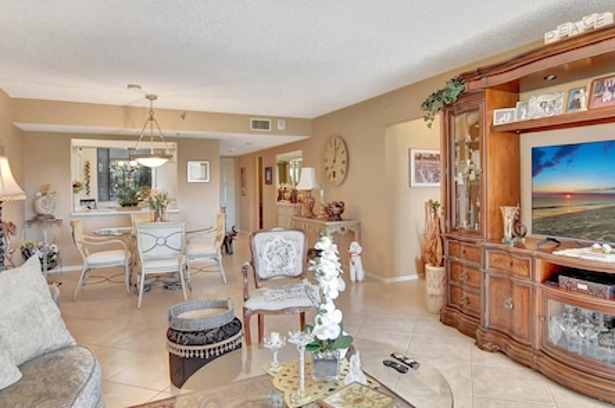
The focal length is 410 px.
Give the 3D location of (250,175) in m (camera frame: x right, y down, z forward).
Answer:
(-1.49, -0.78, 11.21)

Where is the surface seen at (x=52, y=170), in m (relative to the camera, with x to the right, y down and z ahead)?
(-3.81, -0.53, 6.54)

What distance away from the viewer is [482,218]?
3328mm

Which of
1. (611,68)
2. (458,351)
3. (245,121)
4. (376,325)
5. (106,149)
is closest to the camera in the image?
(611,68)

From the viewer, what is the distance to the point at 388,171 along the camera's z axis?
208 inches

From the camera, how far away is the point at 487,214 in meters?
3.25

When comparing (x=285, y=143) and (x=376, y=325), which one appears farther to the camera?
(x=285, y=143)

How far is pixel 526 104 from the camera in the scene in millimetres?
2940

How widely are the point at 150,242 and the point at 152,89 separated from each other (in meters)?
1.76

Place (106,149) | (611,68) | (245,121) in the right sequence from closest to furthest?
(611,68) → (245,121) → (106,149)

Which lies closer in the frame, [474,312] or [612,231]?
[612,231]

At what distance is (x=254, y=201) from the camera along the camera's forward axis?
36.2ft

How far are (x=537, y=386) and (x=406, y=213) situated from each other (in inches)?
119

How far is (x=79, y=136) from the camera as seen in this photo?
6660 mm

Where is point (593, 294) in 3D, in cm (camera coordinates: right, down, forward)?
(177, 56, 243)

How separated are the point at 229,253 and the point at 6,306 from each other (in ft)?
20.0

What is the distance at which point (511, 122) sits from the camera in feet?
9.95

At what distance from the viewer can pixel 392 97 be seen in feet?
16.5

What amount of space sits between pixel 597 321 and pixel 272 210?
7.89 meters

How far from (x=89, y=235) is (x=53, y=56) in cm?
274

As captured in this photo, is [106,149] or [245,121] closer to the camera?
[245,121]

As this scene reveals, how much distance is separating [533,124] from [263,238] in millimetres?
2371

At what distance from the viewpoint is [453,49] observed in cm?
338
